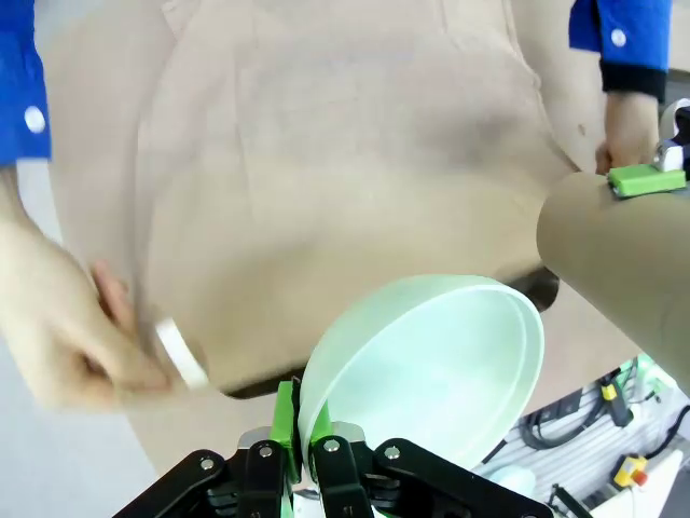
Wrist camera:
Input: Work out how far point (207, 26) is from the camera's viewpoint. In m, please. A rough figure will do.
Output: Somewhere near 0.32 m.
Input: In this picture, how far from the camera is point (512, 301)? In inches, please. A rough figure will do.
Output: Estimated at 6 in.
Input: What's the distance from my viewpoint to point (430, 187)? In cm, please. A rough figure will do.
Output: The camera is 38 cm from point (430, 187).
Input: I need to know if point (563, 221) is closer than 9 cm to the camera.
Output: nope
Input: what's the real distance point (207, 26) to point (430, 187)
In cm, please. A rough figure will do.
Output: 28 cm
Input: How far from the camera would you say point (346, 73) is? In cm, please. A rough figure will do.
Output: That's 34 cm.
